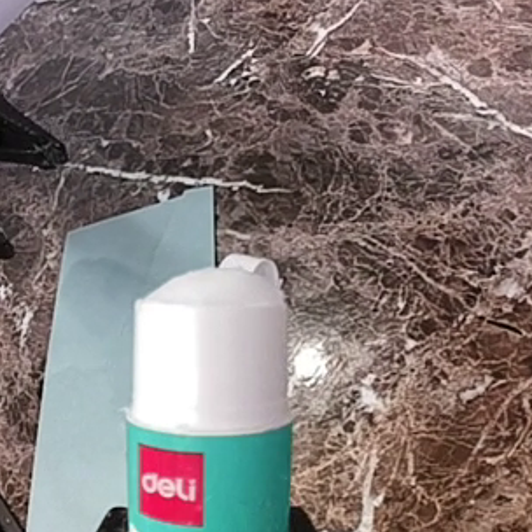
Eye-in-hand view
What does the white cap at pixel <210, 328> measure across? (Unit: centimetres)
2
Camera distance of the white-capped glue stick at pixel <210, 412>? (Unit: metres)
0.07
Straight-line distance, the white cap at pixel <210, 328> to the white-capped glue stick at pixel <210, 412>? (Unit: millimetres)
10
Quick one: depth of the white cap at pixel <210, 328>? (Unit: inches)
3
